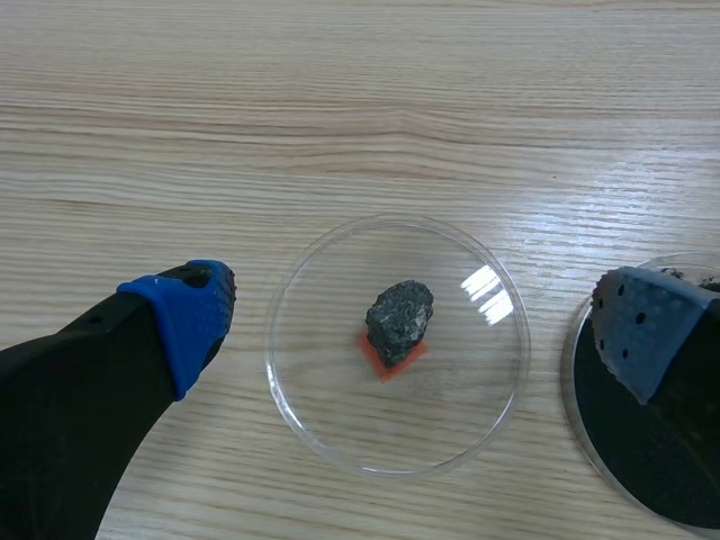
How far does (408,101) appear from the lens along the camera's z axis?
0.625 feet

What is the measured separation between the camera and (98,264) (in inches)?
7.30

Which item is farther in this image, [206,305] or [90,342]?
[206,305]

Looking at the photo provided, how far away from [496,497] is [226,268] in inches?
4.64

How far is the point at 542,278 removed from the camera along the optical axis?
167mm

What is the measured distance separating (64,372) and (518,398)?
0.453 ft

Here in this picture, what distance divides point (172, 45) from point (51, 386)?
8.00 inches

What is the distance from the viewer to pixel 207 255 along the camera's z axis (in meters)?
0.182

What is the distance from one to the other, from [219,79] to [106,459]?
18.2 centimetres

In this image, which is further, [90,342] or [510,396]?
[510,396]

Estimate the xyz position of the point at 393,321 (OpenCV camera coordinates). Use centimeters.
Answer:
(1.0, 1.4, 14.6)

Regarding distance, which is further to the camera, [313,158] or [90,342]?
[313,158]

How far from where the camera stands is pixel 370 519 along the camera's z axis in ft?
0.497

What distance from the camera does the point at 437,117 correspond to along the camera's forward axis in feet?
0.615

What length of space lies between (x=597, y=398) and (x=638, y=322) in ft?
0.239

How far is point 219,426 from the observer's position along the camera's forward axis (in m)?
0.164

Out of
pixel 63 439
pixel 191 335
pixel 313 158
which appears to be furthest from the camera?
pixel 313 158

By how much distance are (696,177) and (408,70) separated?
124mm

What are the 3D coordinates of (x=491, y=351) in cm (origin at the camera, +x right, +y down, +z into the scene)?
(4.6, 2.7, 16.2)

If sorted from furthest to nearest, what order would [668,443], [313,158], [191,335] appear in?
[313,158]
[668,443]
[191,335]

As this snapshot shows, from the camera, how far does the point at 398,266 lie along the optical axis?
17.3 centimetres

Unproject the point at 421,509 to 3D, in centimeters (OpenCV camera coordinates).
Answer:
(2.0, 7.9, 15.1)

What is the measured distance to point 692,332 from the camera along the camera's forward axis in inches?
2.98
